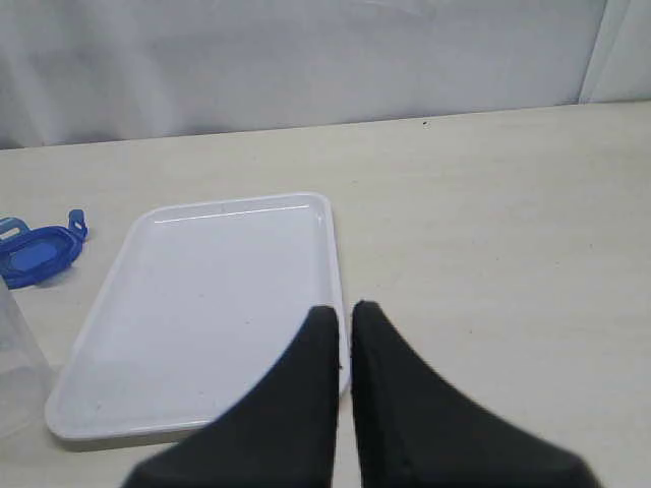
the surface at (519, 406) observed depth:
12.1 inches
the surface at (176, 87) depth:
26.0 inches
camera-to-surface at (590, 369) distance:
12.7 inches
